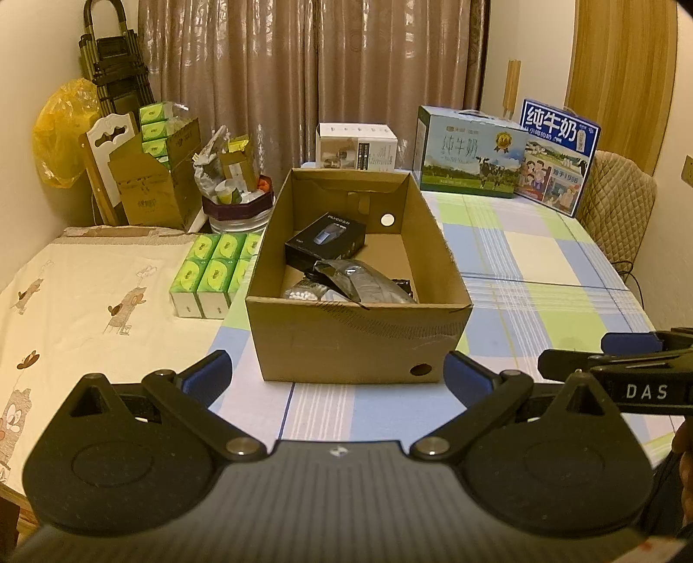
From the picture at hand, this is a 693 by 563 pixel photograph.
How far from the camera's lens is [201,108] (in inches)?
60.31

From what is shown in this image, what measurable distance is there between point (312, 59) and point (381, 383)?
5.009 ft

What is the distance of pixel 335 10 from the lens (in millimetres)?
1179

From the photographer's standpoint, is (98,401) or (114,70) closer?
(98,401)

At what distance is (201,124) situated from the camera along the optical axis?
157.7 cm

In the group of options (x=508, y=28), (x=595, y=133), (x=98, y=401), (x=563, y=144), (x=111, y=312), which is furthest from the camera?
(x=508, y=28)

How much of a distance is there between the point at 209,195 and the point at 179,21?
3.752ft

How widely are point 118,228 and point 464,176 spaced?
4.203 feet

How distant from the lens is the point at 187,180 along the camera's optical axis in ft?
3.881

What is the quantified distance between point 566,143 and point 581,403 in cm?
86.2

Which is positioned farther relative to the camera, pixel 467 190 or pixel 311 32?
pixel 311 32

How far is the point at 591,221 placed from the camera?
79.5 cm

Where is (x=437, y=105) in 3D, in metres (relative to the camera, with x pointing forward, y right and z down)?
(1.449, 0.508, -0.873)

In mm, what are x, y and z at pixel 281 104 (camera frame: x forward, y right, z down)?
(1539, -304, -912)

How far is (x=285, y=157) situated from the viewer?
1.726 m

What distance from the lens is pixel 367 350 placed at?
12.47 inches

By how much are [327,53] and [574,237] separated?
1353 mm

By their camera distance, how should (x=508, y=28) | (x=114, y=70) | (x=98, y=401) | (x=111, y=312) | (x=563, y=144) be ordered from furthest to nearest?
(x=114, y=70) → (x=508, y=28) → (x=111, y=312) → (x=563, y=144) → (x=98, y=401)

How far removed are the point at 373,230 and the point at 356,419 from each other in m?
0.374

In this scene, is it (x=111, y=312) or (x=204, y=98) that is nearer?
(x=111, y=312)

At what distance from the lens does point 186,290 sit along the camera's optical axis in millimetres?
737

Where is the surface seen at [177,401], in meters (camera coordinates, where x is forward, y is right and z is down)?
(0.074, -0.043, 0.034)

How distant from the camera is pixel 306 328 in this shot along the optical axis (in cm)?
29.7
